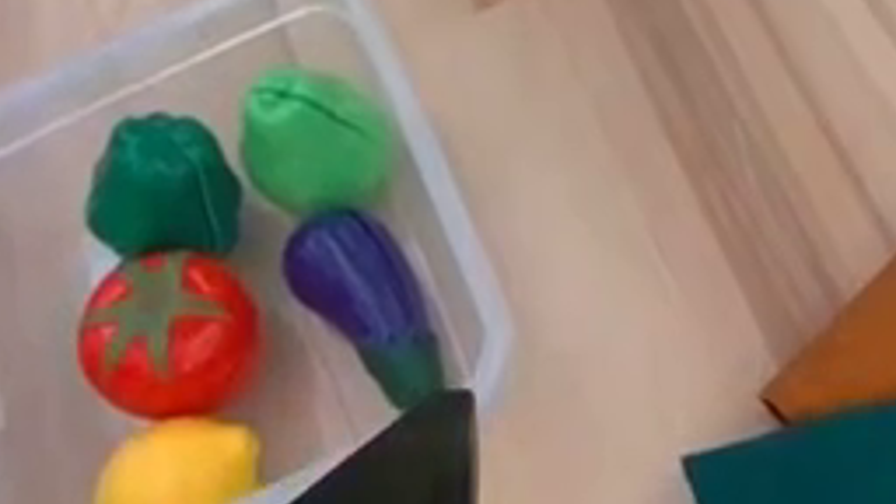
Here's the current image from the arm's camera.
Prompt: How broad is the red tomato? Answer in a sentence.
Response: Width-wise, the red tomato comes in at 2.1 inches.

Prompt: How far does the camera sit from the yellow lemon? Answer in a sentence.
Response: The camera sees the yellow lemon at a depth of 13.1 inches.

